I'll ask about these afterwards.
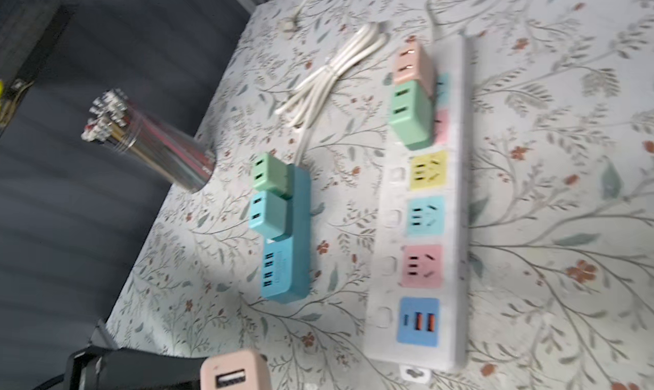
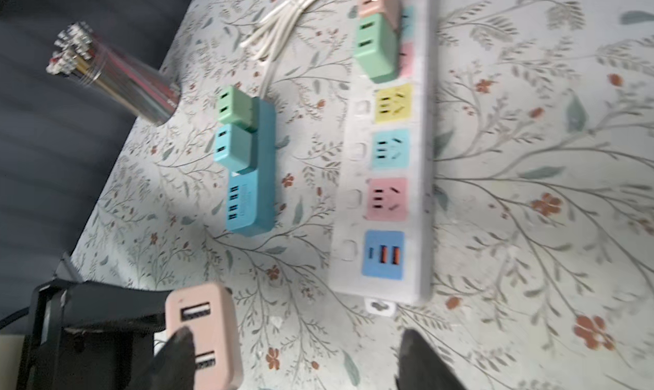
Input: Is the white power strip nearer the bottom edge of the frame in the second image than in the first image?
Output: No.
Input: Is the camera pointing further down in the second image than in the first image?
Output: Yes.
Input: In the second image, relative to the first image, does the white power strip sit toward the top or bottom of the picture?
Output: Top.
